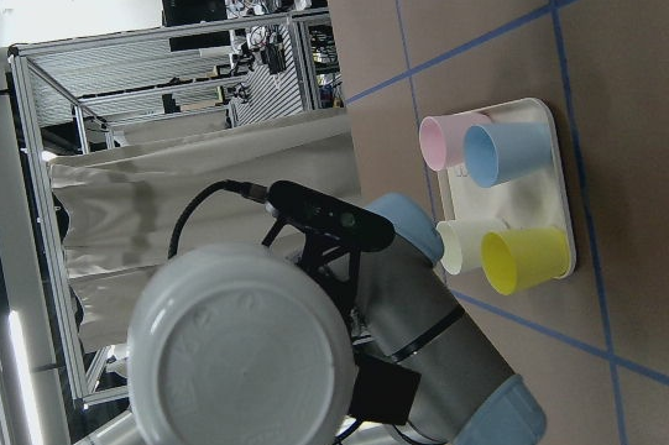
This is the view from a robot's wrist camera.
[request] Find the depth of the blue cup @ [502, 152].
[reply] ~64.0 centimetres
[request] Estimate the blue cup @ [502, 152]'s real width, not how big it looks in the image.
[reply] ~6.5 centimetres
